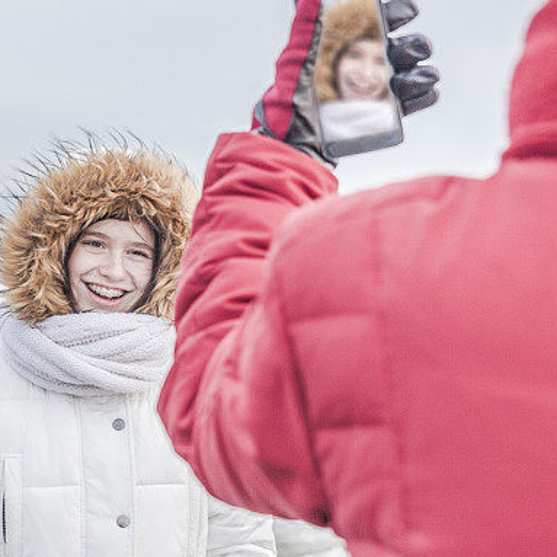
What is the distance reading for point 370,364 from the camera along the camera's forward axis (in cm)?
104

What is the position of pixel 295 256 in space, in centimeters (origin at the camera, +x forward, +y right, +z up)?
(109, 2, 2)

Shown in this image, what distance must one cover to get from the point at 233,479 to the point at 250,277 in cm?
23

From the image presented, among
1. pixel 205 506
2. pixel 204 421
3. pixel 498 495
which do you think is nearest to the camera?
pixel 498 495

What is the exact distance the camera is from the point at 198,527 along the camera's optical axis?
2.68 meters

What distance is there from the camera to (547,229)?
1.00 meters

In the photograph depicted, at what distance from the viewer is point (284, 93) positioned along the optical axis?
137 centimetres

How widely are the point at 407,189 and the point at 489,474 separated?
278 mm

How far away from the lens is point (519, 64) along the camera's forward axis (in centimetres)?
108

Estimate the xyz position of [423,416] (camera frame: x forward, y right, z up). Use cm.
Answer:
(102, 13, -13)

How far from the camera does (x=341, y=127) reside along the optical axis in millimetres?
1388

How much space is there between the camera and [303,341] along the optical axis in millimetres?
1078

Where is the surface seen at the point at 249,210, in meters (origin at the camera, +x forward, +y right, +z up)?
(1.32, -0.03, 0.08)

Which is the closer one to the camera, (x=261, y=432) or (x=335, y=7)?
(x=261, y=432)

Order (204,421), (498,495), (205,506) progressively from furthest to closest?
(205,506) > (204,421) > (498,495)

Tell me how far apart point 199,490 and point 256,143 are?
1492 mm

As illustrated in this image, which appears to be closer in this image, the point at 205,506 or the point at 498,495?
the point at 498,495

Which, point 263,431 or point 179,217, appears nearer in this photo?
point 263,431

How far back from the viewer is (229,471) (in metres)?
1.19

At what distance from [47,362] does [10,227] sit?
455mm

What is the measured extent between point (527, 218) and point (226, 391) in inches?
14.4

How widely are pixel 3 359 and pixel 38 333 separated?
0.41 ft

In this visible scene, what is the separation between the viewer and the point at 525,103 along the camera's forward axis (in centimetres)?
106
